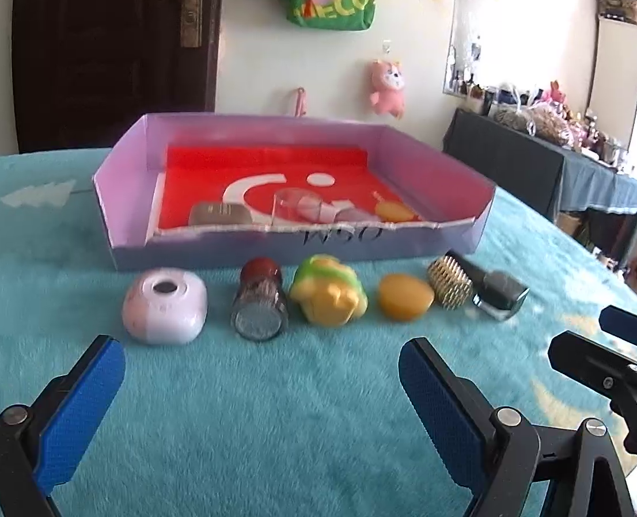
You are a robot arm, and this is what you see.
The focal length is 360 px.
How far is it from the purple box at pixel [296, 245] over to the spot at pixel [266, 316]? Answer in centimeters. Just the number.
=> 6.5
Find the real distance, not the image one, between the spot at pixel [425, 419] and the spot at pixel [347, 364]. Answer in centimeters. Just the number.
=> 9.1
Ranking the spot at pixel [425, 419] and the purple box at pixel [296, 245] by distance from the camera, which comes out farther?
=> purple box at pixel [296, 245]
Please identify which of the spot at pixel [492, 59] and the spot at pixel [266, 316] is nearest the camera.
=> spot at pixel [266, 316]
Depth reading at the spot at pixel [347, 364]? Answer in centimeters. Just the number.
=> 18.2
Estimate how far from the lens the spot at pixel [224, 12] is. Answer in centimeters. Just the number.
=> 100.7
